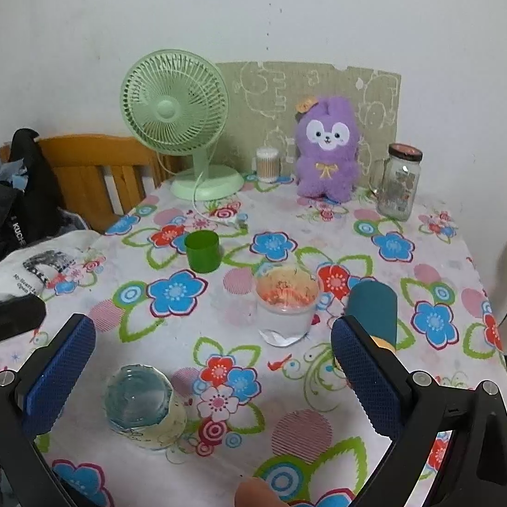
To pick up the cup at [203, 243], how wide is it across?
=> Close to 0.047 meters.
